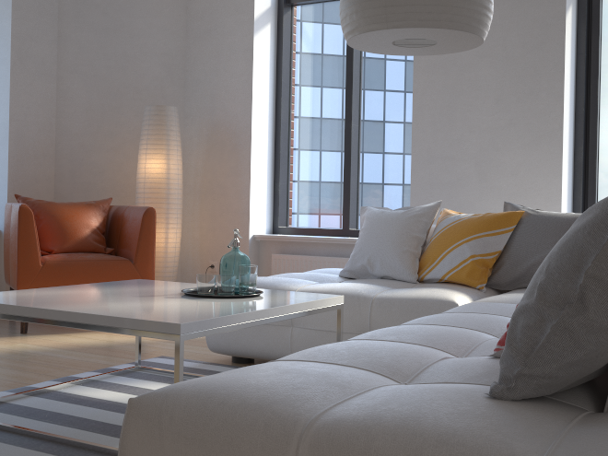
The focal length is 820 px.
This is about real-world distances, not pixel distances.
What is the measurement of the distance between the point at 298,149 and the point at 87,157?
165 cm

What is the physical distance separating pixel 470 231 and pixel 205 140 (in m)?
2.87

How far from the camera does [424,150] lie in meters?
5.54

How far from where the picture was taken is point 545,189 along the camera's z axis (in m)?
5.15

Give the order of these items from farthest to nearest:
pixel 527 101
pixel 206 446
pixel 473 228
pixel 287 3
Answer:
1. pixel 287 3
2. pixel 527 101
3. pixel 473 228
4. pixel 206 446

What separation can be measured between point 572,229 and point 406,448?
0.55m

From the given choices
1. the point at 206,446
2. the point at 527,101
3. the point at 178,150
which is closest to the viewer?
the point at 206,446

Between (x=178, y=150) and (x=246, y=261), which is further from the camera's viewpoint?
(x=178, y=150)

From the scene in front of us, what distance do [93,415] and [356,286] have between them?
1.45 m

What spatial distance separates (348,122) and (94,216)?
2.02 m

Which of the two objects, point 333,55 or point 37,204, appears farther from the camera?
point 333,55

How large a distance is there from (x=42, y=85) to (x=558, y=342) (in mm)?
5354

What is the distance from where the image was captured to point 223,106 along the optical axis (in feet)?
20.8

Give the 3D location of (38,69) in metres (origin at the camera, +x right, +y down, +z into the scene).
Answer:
(-2.00, -1.19, 6.09)

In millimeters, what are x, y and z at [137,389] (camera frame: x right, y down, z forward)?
(-709, 687, 3482)

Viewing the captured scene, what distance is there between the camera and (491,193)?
5.32 meters

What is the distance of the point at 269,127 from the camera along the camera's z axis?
21.1 ft

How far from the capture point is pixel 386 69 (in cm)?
617

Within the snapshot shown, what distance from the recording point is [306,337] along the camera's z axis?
388 cm

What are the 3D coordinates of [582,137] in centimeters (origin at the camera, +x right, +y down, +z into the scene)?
(182, -59, 536)

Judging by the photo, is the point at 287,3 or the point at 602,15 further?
the point at 287,3

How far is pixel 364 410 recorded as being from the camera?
1.51 m

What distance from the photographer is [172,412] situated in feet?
5.21
